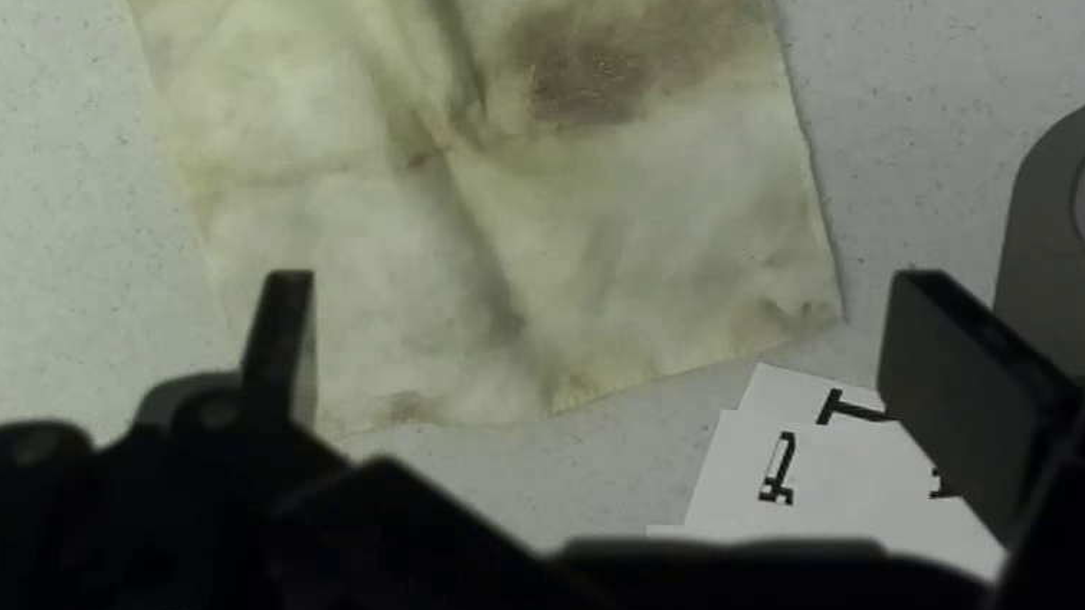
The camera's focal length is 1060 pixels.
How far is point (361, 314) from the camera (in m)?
0.50
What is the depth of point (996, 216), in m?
0.49
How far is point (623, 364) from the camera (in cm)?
51.0
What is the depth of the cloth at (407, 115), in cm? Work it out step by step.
Real size: about 26.7 cm
Endpoints: (181, 177), (772, 17)
Size in the image = sqrt((772 - 181)^2 + (177 - 17)^2) = 612 px
Distance = focal length * real size / size in the image = 1060 * 26.7 / 612 = 46.2 cm
